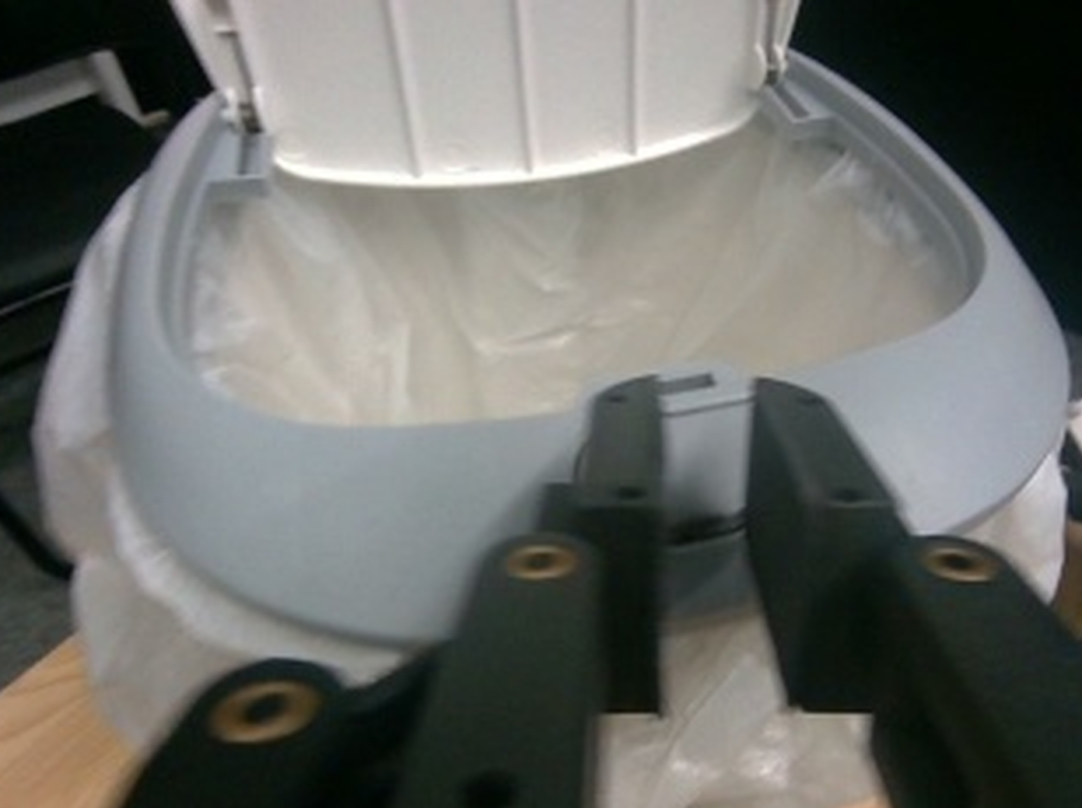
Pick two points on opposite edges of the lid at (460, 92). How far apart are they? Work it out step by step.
True size ~ 14.6 cm
Edges: (222, 92), (751, 92)
Size in pixels = 751 - 222 = 529 px
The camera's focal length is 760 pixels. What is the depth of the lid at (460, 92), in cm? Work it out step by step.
Distance from the camera = focal length * true size / size in pixels = 760 * 14.6 / 529 = 21.0 cm
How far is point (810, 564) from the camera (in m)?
0.08
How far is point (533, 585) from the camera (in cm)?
6.9
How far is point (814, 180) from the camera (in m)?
0.22
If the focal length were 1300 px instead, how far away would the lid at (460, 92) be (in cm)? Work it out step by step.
Distance from the camera = focal length * true size / size in pixels = 1300 * 14.6 / 529 = 35.9 cm
